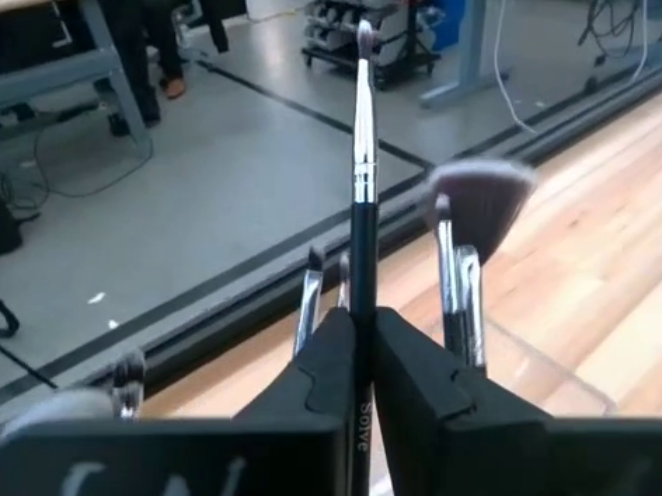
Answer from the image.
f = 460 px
Find the real distance, not the image one, between the surface at <654, 219> and the surface at <407, 109>. Give it in meters. Leave out the unit.

2.34

Out of the surface at <654, 219> and the surface at <407, 109>, which is closer in?

surface at <654, 219>

Which of the surface at <222, 164> or the surface at <160, 252> is the shorter distance from the camera?

surface at <160, 252>

Camera-to-surface at <100, 39> range? Give it in meters. Leave out the unit.

2.08

